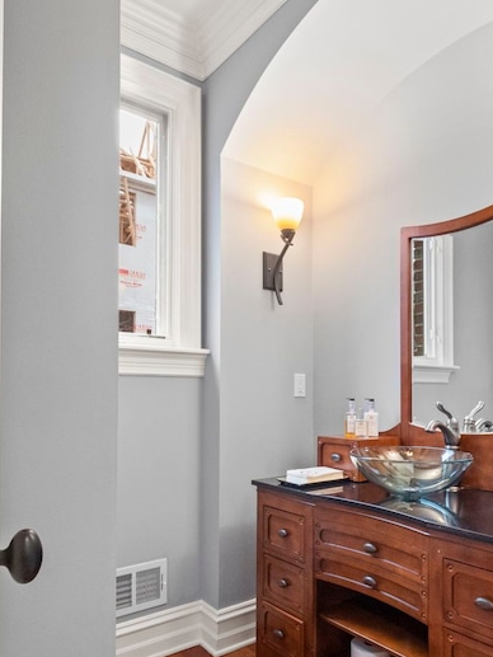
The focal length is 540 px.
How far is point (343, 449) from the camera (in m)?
2.22
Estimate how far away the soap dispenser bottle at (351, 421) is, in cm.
229.5
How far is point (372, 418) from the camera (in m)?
2.27
